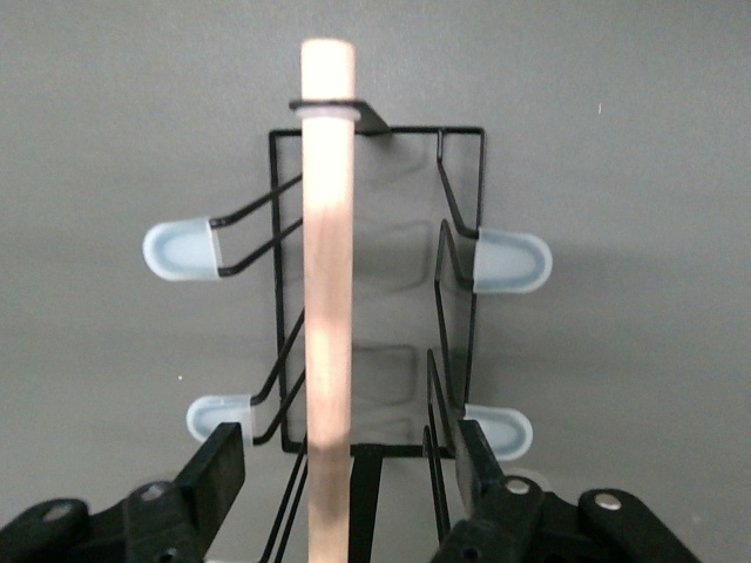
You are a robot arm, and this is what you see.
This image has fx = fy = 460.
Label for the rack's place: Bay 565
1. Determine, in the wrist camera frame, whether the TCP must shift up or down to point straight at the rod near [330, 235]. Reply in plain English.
It's up.
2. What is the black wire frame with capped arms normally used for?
It is normally used for holding or hanging things.
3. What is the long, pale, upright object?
A wooden rod
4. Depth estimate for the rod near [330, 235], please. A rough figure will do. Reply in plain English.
The rod near [330, 235] sits about 5 in away.
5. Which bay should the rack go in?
The rack should go in Bay 565.
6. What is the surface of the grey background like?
Plain and mostly smooth
